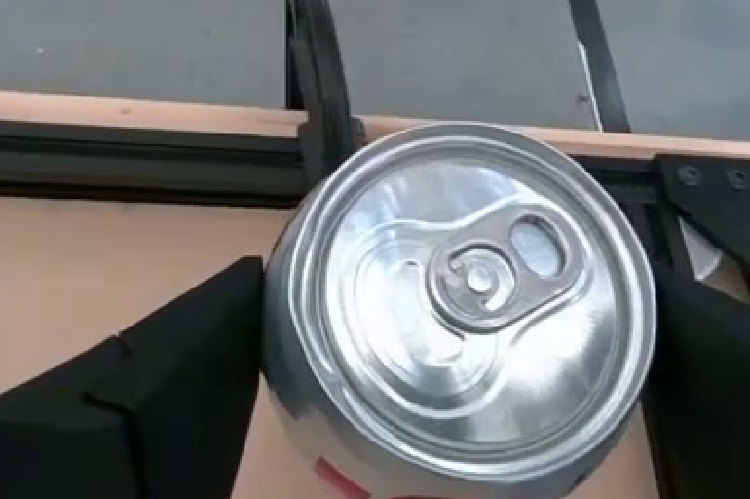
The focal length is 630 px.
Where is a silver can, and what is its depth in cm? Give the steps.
Pixel: (458, 340)
Endpoints: (265, 325), (655, 325)
Apparent span = 655 - 265 = 390 px
Real span ≈ 5.6 cm
Distance = focal length · real span / apparent span = 630 · 5.6 / 390 = 9.0 cm
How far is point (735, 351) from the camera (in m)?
0.076
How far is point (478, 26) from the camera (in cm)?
122.8
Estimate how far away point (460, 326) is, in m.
0.089
